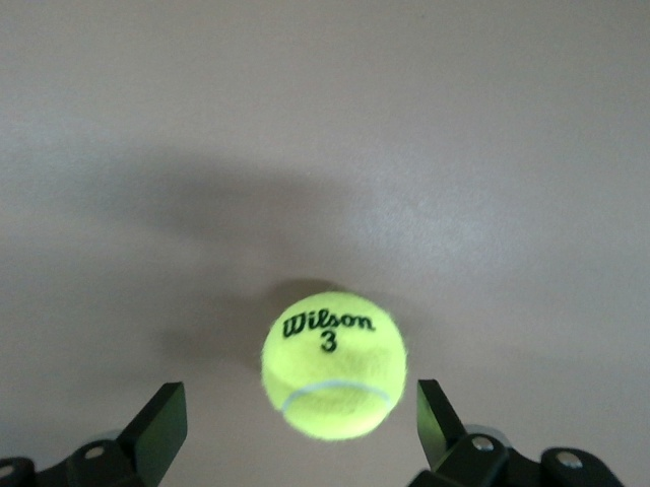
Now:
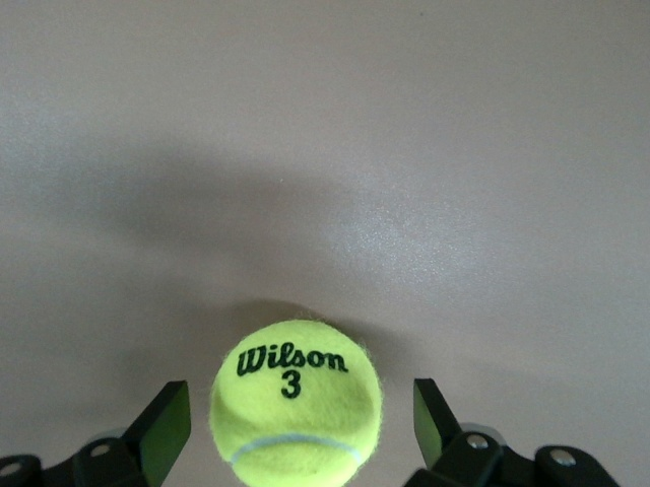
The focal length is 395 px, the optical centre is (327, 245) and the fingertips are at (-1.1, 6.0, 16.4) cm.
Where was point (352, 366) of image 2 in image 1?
[379, 326]
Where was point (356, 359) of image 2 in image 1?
[382, 320]
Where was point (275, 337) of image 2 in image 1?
[313, 305]
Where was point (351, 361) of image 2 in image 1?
[378, 322]
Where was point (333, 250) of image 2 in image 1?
[357, 232]
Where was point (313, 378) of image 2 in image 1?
[346, 335]
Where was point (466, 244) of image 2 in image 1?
[475, 219]
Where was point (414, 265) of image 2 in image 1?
[430, 241]
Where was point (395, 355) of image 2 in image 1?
[417, 320]
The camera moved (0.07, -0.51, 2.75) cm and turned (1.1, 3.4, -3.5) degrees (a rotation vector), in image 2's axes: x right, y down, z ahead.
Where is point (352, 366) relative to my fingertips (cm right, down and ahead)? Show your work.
Same point in image 1: (379, 326)
Lens distortion: small
Corrected for the turn = (379, 326) rotated by (-1.1, -3.4, 3.5) degrees = (350, 336)
Disparity in y = 336 - 366 = -30 px
Pixels from centre = 336 - 245 = 91 px
Depth = (focal length * move down - pixels from centre * move ahead) / disparity = (395 * (-0.51) - 91 * 2.75) / (-30) = (-201.45 - 250.25) / (-30) = -451.7 / (-30) = 15.1 cm
Right of the camera = (x - centre x) * depth / focal length = (352 - 327) * 15.1 / 395 = 1.0 cm
Down from the camera = (y - centre y) * depth / focal length = (366 - 245) * 15.1 / 395 = 4.6 cm
From the fingertips = (right, down, depth) - fingertips = (1.0, 4.6, 15.1) - (-1.1, 6.0, 16.4) = (2.1, -1.4, -1.3) cm
Between the fingers? maybe
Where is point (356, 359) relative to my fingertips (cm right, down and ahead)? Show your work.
Same point in image 1: (382, 320)
Lens distortion: small
Corrected for the turn = (382, 320) rotated by (-1.1, -3.4, 3.5) degrees = (354, 330)
Disparity in y = 330 - 359 = -29 px
Pixels from centre = 330 - 245 = 85 px
Depth = (focal length * move down - pixels from centre * move ahead) / disparity = (395 * (-0.51) - 85 * 2.75) / (-29) = (-201.45 - 233.75) / (-29) = -435.2 / (-29) = 15.0 cm
Right of the camera = (x - centre x) * depth / focal length = (356 - 327) * 15.0 / 395 = 1.1 cm
Down from the camera = (y - centre y) * depth / focal length = (359 - 245) * 15.0 / 395 = 4.3 cm
From the fingertips = (right, down, depth) - fingertips = (1.1, 4.3, 15.0) - (-1.1, 6.0, 16.4) = (2.2, -1.7, -1.4) cm
Between the fingers? maybe
